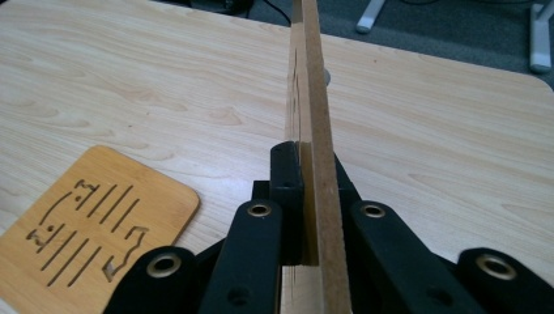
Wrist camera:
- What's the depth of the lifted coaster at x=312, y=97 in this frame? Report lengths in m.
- It's roughly 0.08 m from the lens.
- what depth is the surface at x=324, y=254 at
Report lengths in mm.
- The depth is 60 mm.
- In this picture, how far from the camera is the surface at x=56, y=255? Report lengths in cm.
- The depth is 23 cm.
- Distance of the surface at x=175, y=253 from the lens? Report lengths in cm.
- 6 cm.
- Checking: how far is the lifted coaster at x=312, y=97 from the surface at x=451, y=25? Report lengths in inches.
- Approximately 64 in.
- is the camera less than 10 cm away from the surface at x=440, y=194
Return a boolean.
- False
